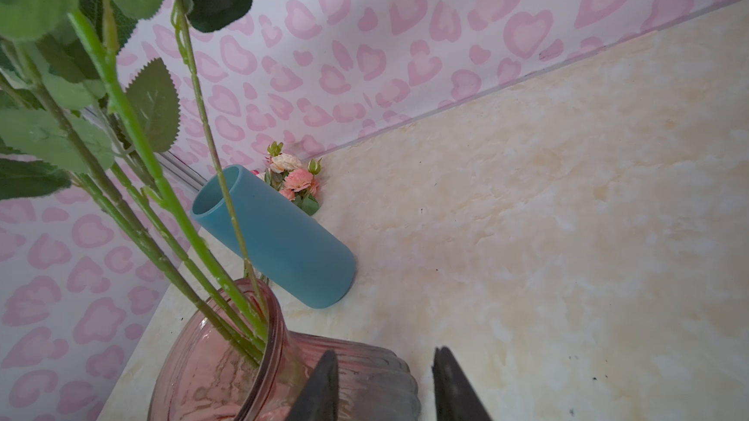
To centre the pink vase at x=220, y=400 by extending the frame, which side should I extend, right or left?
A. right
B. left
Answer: B
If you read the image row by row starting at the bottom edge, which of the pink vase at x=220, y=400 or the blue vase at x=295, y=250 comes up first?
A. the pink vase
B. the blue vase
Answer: A
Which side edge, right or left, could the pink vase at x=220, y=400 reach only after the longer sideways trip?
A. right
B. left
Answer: A
